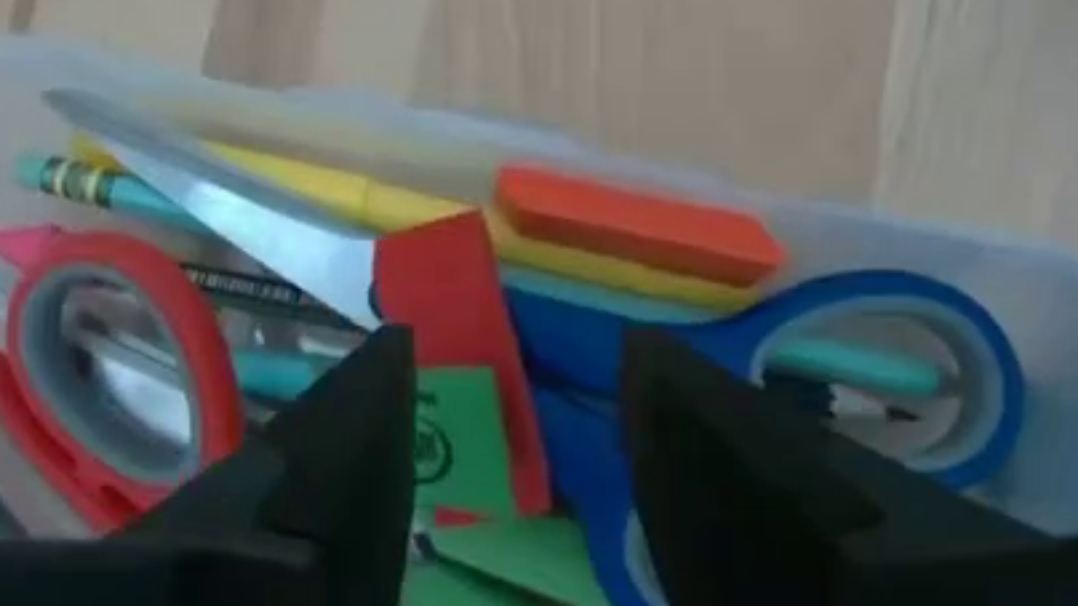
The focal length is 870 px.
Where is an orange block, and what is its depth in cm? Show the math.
Position in the image: (668, 233)
Edge pixels: (493, 191), (782, 259)
Apparent size = √((782 - 493)² + (259 - 191)²) = 297 px
Physical size ≈ 4.7 cm
Depth = focal length · physical size / apparent size = 870 · 4.7 / 297 = 13.8 cm
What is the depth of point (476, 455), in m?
0.136
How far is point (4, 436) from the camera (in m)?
0.163
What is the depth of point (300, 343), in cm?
16.0
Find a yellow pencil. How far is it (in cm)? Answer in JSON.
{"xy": [372, 204], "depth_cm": 15.7}
